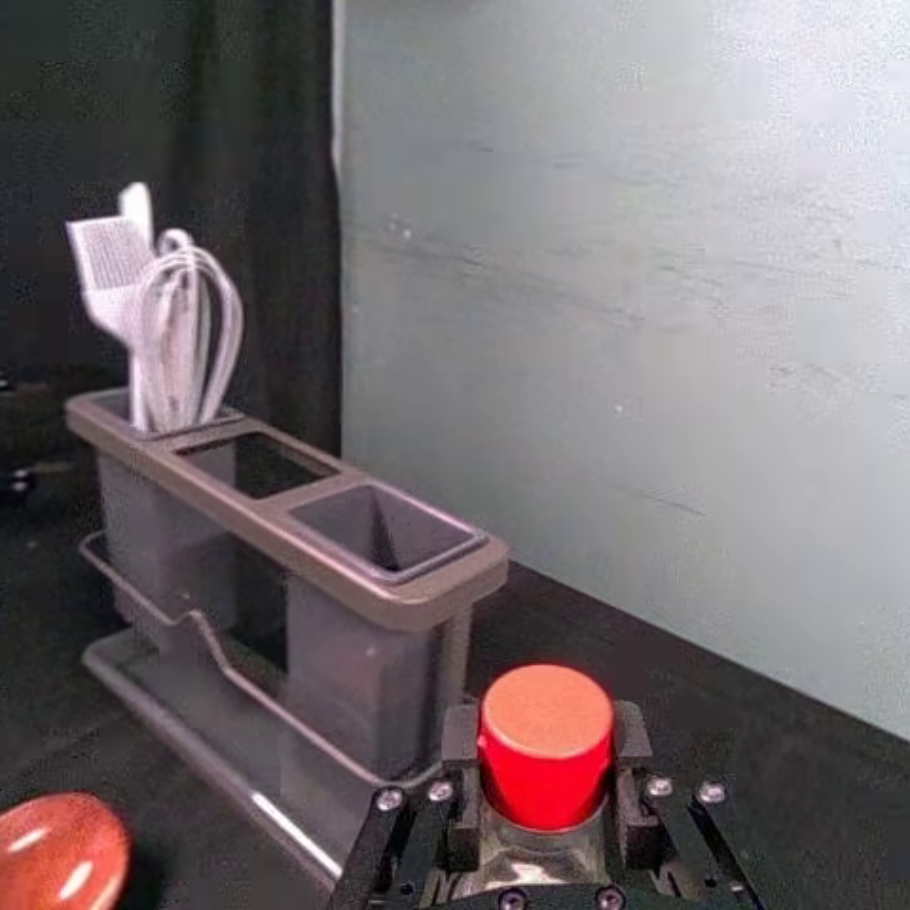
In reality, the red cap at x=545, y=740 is 2.5 centimetres wide.
